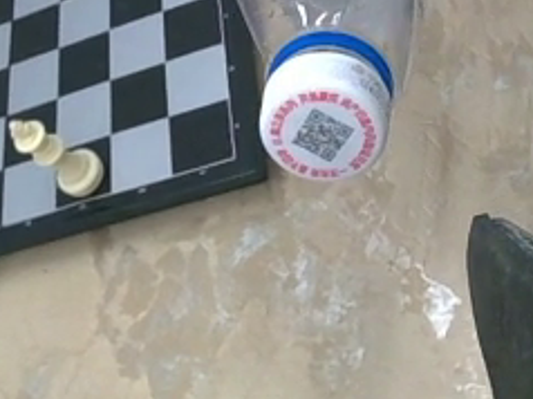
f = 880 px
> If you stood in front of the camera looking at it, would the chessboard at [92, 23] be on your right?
yes
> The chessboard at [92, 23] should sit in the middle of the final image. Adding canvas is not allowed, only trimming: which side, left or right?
right
